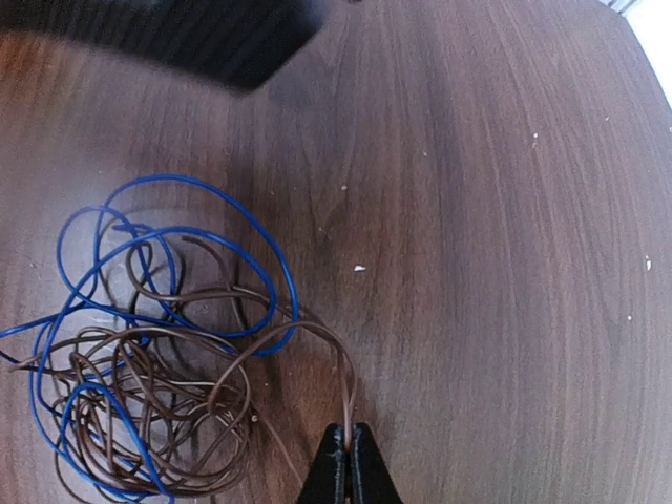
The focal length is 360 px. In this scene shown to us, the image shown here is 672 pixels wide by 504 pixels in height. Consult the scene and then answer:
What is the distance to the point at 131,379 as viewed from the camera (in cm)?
12.4

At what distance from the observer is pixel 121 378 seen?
0.398ft

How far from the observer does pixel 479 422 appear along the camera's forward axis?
153 mm

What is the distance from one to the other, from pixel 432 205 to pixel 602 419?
0.18m

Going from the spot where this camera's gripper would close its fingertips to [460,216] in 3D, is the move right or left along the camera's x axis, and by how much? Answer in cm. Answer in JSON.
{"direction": "right", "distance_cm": 5.9}

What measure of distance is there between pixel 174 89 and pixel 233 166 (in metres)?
0.06

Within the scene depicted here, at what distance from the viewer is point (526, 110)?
8.11 inches

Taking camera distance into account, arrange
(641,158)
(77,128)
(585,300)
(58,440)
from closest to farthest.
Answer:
(58,440) < (77,128) < (585,300) < (641,158)

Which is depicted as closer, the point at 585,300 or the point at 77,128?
the point at 77,128

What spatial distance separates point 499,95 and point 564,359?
17.0 centimetres

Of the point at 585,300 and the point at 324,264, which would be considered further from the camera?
the point at 585,300

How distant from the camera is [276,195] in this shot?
0.518 ft

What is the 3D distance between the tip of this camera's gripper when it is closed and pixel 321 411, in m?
0.05

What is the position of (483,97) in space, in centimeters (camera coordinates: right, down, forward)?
(9.0, -9.7, 19.9)

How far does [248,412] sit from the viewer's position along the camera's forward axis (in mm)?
131

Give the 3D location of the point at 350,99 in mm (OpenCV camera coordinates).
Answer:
(5, -80, 178)

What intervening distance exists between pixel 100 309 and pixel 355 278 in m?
0.11

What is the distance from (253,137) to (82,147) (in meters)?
0.09

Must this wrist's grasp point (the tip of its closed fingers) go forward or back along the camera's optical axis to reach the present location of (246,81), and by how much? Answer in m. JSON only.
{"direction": "back", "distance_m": 0.054}

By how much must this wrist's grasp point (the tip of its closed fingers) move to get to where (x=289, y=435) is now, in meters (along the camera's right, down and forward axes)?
(-0.024, 0.024, 0.043)

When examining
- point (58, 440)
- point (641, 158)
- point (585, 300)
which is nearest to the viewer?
point (58, 440)

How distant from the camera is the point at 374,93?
182 mm

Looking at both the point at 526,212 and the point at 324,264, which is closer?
the point at 324,264

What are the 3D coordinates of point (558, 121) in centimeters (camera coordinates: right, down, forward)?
(15.6, -9.2, 21.2)

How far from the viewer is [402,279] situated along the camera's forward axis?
16.1cm

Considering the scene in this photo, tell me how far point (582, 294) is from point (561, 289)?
2.0 centimetres

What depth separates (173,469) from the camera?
4.29 inches
